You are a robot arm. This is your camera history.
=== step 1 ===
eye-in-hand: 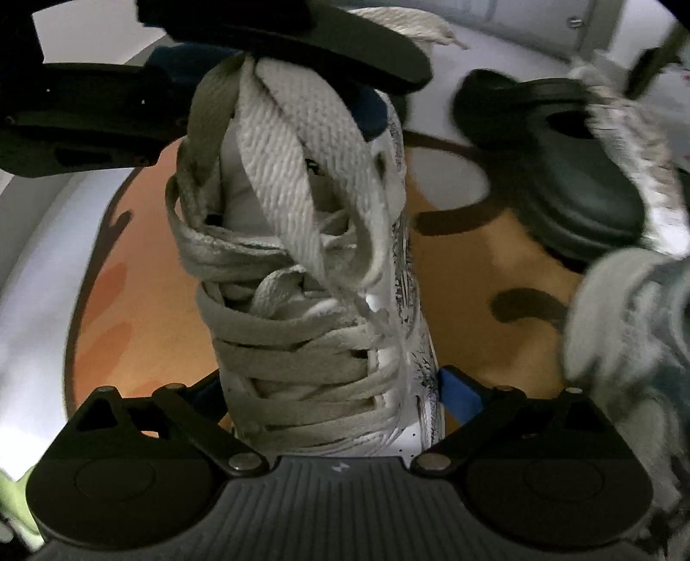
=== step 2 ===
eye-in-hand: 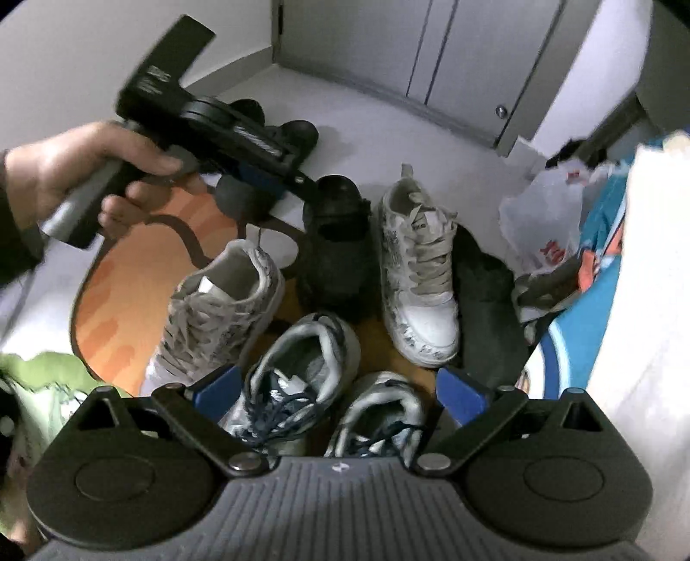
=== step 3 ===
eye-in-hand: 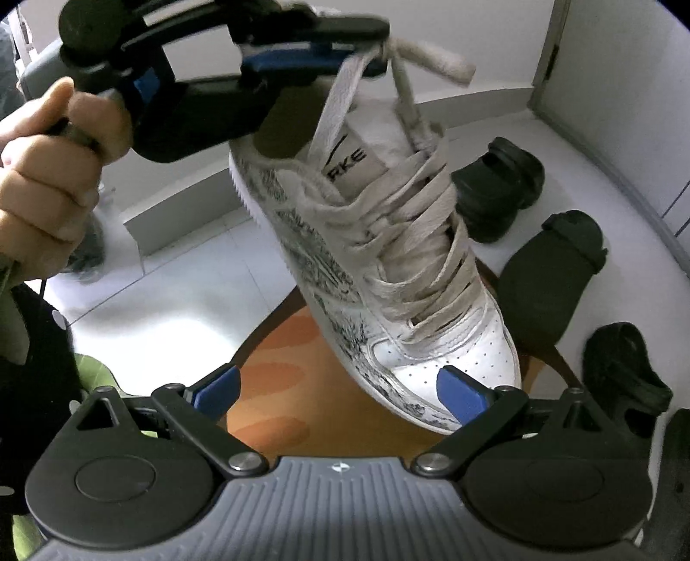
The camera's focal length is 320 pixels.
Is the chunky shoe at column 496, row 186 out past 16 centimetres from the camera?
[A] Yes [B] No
[A]
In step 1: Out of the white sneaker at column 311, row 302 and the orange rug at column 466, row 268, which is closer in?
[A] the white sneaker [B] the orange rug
[A]
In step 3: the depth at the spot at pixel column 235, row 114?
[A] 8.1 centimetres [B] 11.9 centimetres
[B]
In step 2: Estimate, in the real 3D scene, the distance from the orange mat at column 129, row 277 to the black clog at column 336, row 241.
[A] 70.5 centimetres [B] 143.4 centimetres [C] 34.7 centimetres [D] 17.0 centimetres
[C]
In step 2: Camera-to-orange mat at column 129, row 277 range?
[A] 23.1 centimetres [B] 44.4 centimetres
[B]
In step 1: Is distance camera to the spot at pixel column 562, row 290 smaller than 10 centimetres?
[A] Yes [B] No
[B]
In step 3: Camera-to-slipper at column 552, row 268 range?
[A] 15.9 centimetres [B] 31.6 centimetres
[B]
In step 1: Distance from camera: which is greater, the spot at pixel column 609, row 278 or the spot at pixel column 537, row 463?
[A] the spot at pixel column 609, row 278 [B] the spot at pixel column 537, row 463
[A]
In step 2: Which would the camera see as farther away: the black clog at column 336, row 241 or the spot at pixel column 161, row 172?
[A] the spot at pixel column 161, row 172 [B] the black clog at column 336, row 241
[B]
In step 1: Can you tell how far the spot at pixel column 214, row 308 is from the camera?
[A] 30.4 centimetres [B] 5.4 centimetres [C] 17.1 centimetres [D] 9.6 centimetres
[D]
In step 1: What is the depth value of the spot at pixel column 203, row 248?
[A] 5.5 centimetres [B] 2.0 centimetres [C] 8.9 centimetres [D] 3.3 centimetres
[C]
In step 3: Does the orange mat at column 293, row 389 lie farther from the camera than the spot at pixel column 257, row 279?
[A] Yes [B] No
[B]
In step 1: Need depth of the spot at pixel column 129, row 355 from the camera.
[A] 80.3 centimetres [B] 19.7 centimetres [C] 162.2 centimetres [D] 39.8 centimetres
[B]
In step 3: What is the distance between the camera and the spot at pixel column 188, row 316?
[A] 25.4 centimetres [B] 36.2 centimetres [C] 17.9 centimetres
[B]
